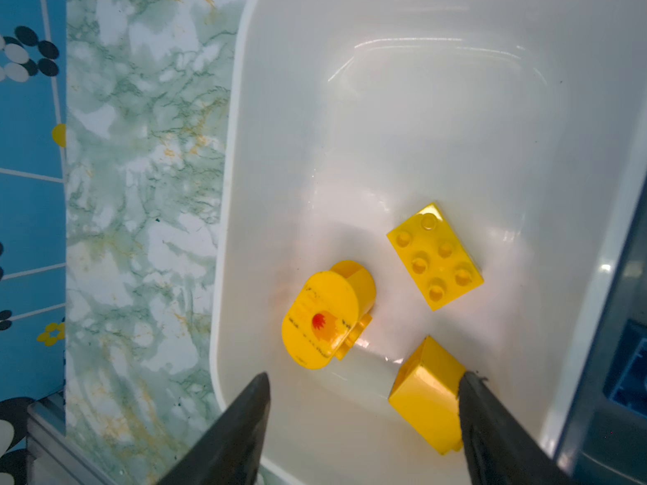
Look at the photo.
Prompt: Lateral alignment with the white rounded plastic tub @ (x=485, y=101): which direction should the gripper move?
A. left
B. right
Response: B.

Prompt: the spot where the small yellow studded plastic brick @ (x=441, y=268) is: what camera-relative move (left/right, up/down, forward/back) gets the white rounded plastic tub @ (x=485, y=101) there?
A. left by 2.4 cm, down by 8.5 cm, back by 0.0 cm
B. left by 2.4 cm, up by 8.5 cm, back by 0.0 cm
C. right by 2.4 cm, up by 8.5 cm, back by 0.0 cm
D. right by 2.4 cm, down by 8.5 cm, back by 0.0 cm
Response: A.

